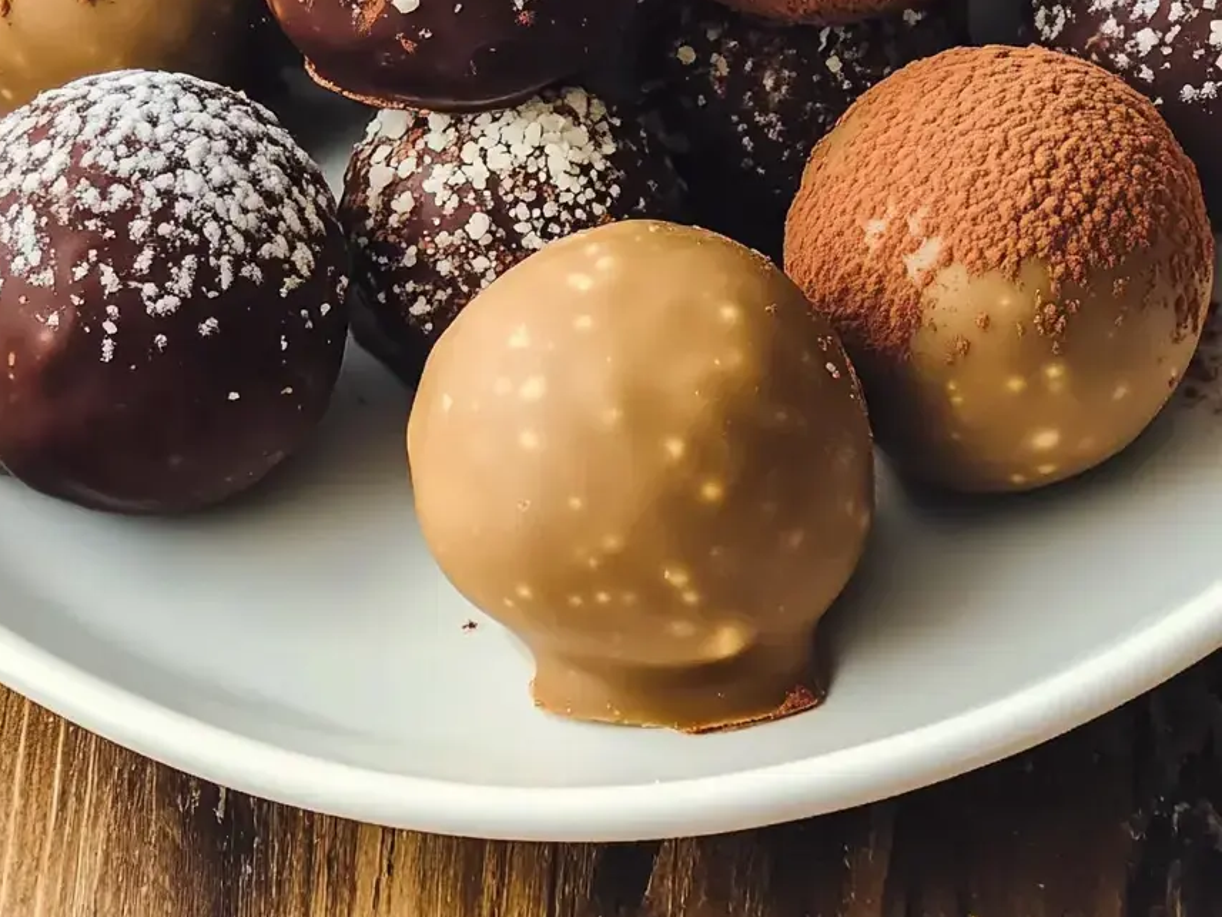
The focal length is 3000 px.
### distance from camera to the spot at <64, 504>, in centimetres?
20.9 cm.

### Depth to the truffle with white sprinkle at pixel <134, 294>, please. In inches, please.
7.8 in or so.

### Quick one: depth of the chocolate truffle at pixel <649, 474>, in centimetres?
It's roughly 18.7 cm from the lens.

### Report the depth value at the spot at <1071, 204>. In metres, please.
I'd estimate 0.197 m.

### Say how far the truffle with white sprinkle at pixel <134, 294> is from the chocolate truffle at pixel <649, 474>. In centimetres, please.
My estimate is 3.7 cm.

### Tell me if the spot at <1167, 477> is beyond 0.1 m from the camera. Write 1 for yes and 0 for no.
1

